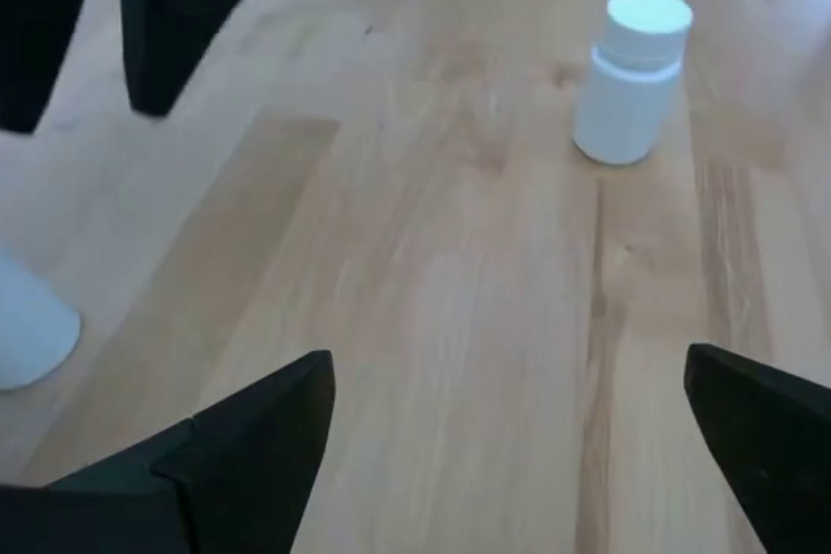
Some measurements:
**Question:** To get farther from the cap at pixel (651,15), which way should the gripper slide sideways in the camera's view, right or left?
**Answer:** left

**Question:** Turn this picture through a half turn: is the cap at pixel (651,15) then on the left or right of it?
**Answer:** left

